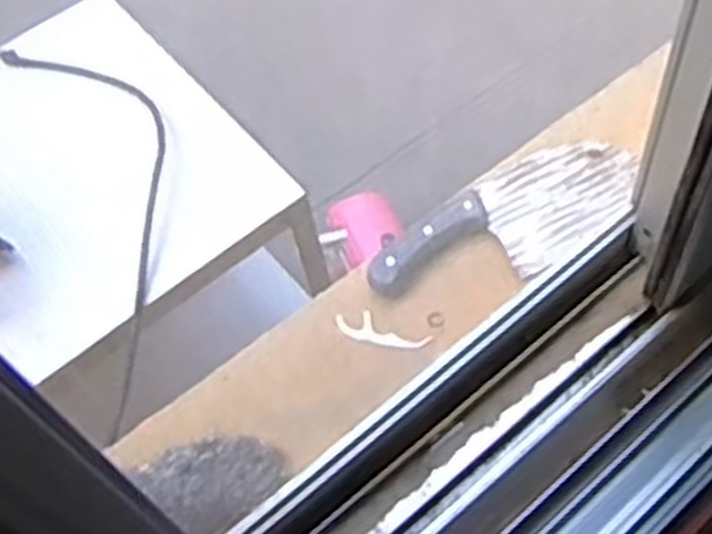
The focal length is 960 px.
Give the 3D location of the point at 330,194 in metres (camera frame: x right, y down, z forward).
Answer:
(-0.043, -0.135, 1.791)

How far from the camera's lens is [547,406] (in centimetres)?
66.1

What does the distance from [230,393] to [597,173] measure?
1.099 ft

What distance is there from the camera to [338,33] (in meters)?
2.111

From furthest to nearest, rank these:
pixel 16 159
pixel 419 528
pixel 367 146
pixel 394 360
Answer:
pixel 367 146 > pixel 16 159 > pixel 394 360 > pixel 419 528

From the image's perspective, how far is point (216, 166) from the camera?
1044 millimetres

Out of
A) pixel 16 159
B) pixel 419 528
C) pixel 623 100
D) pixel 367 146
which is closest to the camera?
pixel 419 528

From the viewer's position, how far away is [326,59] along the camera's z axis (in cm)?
206.4

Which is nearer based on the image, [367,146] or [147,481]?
[147,481]

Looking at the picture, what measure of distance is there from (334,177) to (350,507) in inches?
48.03

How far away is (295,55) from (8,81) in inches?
38.62

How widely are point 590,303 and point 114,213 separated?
70.7 cm

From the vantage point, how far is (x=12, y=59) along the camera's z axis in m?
1.157

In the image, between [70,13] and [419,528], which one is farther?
[70,13]

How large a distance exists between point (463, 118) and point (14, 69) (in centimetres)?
93.8

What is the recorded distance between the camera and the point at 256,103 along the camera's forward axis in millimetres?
1957

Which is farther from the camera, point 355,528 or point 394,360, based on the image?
point 394,360

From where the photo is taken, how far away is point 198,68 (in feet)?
6.526

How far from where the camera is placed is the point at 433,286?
2.403ft

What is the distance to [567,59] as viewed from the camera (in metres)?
1.887

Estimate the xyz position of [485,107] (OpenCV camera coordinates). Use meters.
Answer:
(0.257, -0.318, 1.881)

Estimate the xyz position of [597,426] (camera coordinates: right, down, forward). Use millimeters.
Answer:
(169, 112, 660)

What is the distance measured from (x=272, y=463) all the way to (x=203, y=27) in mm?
1563
